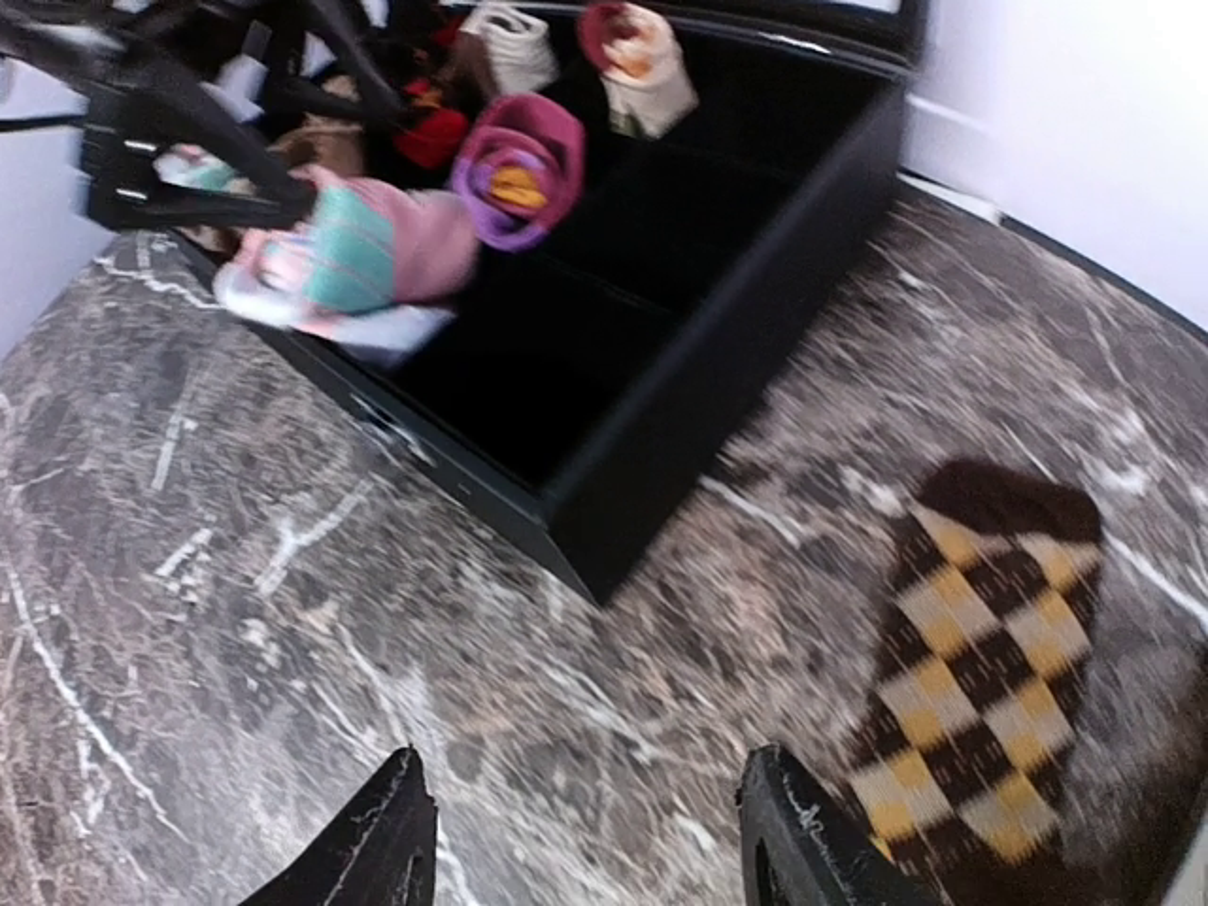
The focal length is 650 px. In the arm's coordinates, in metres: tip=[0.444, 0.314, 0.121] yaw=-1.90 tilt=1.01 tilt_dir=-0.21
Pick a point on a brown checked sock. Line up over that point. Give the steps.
Brown checked sock: at (967, 737)
Going straight down, the gripper lands at: (657, 795)
Error right in the image ≈ 0.101 m
Error up in the image ≈ 0.006 m
Image right, in the arm's axes = (cos(yaw), sin(yaw)) = (cos(-1.90), sin(-1.90)) = (-0.323, -0.946)
Image up, in the arm's axes = (-sin(yaw), cos(yaw)) = (0.946, -0.323)
Move = error right × image right + error up × image up = 0.101 × (-0.323, -0.946) + 0.006 × (0.946, -0.323) = (-0.027, -0.097) m
Goal = tip + move = (0.444, 0.314) + (-0.027, -0.097) = (0.417, 0.217) m
Distance to move = √((-0.027)² + (-0.097)²) = 0.101 m
Already lined up (within 0.02 m)? 0.101 ≥ 0.02, so no
